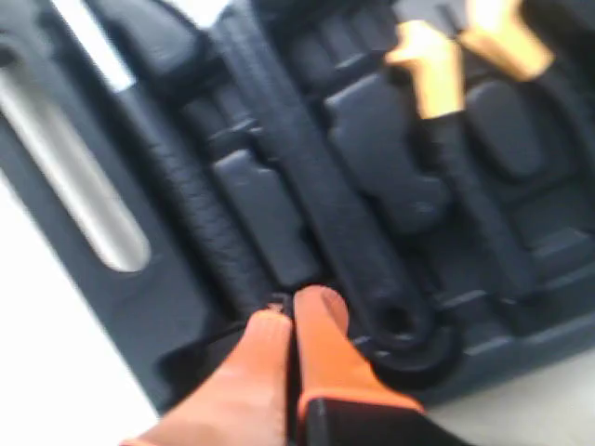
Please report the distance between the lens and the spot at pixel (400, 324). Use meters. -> 0.154 m
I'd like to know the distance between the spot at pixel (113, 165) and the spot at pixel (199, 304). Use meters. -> 0.058 m
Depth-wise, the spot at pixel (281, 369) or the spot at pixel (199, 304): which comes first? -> the spot at pixel (281, 369)
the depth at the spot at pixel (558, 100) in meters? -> 0.140 m
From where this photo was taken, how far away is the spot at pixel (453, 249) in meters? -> 0.157 m
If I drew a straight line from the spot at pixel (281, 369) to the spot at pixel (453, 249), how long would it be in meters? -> 0.095 m
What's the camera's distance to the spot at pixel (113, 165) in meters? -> 0.163 m
